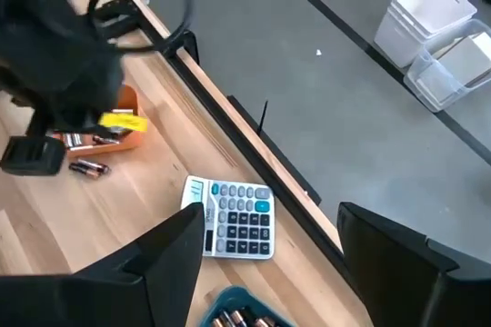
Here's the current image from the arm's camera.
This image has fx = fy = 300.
Query: Estimate the distance between the camera and the teal bin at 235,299. Tell me briefly.
Result: The teal bin sits about 418 mm away.
Query: Tool tip moves 200 mm along its heading. Still short of the grey calculator at 238,203 afterwards? Return a boolean.
Result: true
Query: Give the two-axis move, ignoring depth, that centers the gripper on the teal bin. Tell me briefly.
Result: You'd go 28 mm to the left and 270 mm down.
